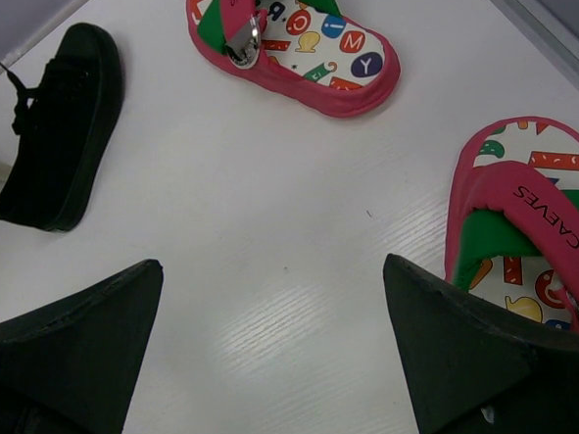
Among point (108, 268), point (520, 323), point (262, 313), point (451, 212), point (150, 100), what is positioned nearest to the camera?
point (520, 323)

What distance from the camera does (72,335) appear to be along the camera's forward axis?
0.285 feet

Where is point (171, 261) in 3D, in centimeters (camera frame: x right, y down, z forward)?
(-12.1, 4.5, 39.6)

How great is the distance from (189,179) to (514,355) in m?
0.378

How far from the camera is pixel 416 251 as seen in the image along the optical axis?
1.068 ft

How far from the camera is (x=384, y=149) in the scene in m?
0.351

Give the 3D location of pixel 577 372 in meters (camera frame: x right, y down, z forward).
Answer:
(0.038, 0.021, 0.051)

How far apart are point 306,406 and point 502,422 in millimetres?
286

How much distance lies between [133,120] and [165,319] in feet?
0.765

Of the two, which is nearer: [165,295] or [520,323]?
[520,323]

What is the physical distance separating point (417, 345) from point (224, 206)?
29.9cm

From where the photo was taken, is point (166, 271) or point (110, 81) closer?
point (166, 271)

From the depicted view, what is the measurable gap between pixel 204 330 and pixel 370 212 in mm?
193

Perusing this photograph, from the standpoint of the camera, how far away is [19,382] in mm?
70

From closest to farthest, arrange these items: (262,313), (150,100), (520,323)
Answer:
1. (520,323)
2. (262,313)
3. (150,100)

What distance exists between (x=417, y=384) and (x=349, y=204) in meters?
0.246

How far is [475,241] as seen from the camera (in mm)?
235

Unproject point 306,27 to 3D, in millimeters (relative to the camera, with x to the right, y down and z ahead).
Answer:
(16, -176, 359)

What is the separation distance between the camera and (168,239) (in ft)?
1.320

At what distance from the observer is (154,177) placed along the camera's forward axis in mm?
424

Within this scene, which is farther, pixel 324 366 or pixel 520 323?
pixel 324 366

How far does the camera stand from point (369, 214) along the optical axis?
1.126ft

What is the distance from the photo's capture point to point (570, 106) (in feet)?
1.022
